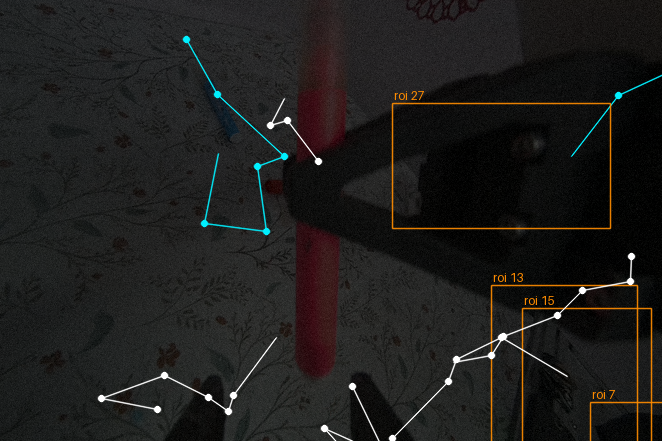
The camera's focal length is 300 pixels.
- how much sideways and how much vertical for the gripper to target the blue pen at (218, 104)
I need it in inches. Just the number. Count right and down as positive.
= -3.5, -1.5
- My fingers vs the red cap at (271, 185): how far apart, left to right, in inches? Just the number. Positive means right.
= -0.8
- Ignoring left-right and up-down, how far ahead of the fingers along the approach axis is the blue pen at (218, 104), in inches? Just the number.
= 13.8
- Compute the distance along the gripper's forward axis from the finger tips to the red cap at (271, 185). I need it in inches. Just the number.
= 11.0
